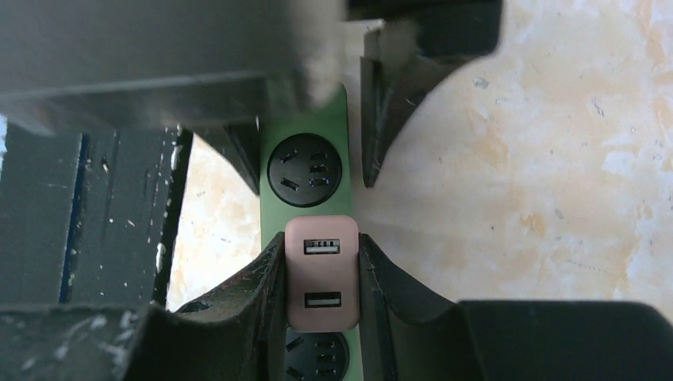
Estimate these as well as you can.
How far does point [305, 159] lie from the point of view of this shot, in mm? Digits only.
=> 162
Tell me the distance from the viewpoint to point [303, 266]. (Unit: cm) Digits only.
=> 11.6
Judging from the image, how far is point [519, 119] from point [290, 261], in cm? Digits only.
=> 15.4
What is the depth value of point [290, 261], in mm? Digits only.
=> 115
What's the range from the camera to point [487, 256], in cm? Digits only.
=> 19.4
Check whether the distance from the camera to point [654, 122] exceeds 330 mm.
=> no
